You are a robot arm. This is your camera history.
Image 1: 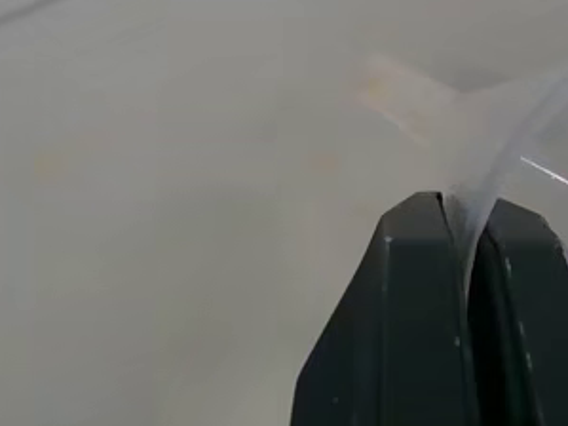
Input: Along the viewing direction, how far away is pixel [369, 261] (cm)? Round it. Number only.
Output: 8
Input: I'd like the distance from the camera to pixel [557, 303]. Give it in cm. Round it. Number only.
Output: 6
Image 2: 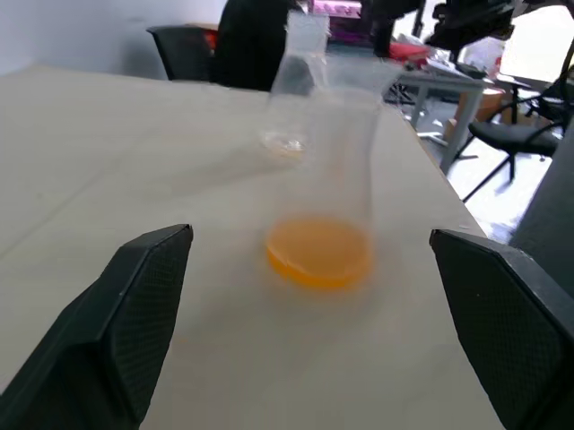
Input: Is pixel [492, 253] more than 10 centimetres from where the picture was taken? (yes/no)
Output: no
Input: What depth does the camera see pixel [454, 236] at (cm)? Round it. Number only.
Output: 9
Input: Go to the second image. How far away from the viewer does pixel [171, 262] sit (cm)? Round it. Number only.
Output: 8
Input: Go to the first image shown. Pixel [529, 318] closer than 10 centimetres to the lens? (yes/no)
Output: yes
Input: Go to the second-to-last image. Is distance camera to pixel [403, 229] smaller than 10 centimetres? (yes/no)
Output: yes
